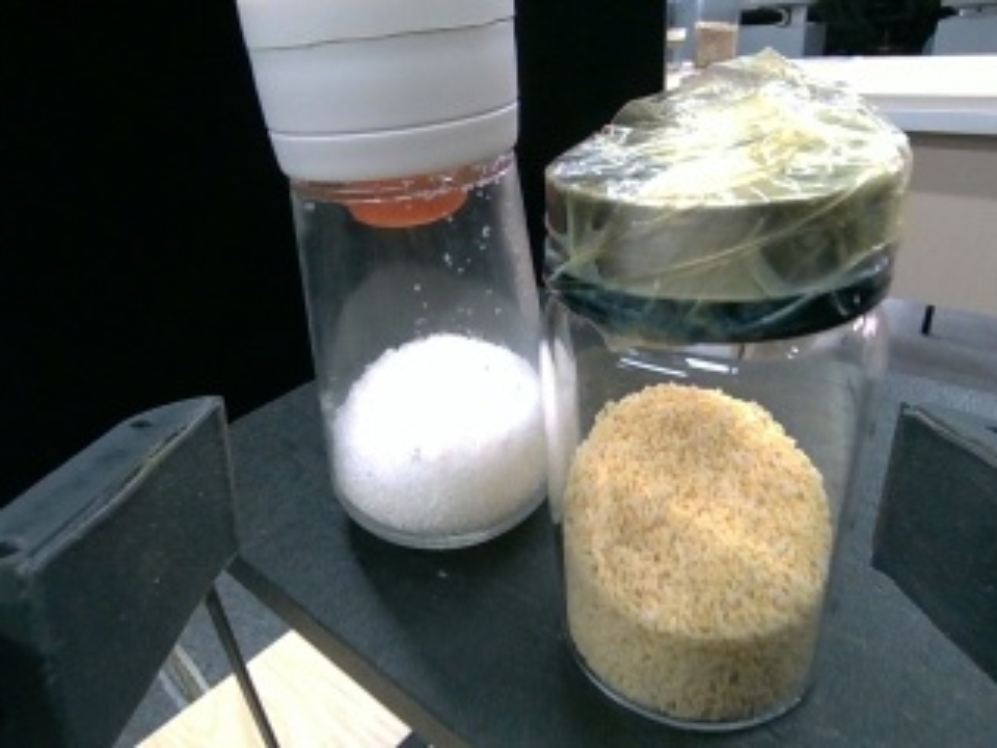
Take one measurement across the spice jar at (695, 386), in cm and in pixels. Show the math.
Physical span ≈ 5.2 cm
Opposite edges: (544, 368), (863, 407)
Span in the image = √((863 − 544)² + (407 − 368)²) = 321 px
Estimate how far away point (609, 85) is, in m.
1.146
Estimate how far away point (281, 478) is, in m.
0.224
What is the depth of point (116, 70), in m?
0.956
